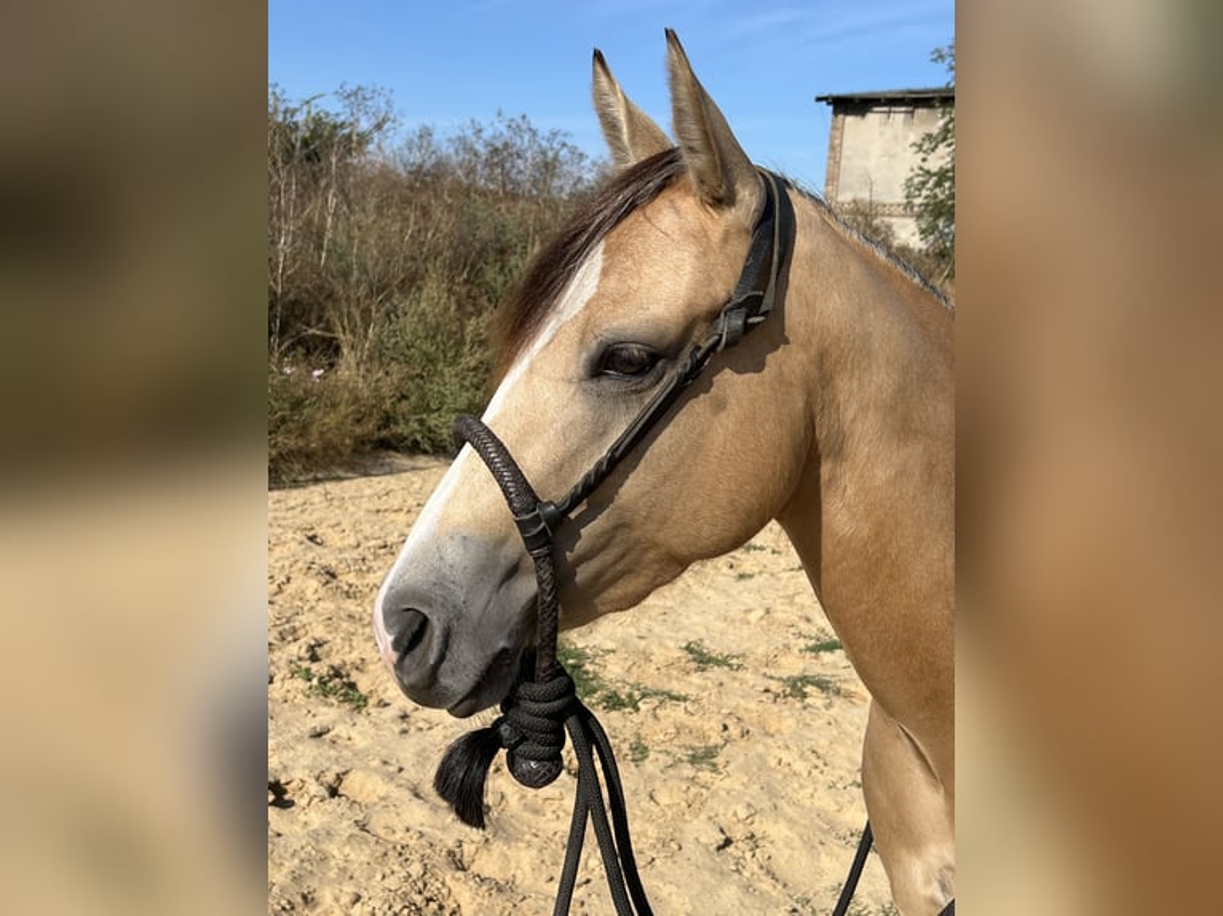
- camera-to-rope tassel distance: 1.114 m.
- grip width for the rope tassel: 0.044 m.
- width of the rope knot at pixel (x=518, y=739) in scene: 0.069 m.
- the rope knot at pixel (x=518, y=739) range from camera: 1.082 m.
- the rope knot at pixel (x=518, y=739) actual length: 0.147 m.
